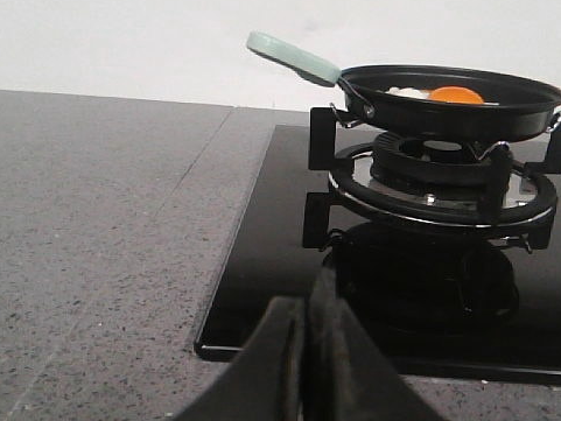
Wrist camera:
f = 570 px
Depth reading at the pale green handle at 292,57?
35.6 cm.

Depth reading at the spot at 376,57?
69.5 cm.

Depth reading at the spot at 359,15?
67.7 cm.

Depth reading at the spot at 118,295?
30.3 cm.

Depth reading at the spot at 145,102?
72.7 cm.

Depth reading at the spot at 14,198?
42.0 cm.

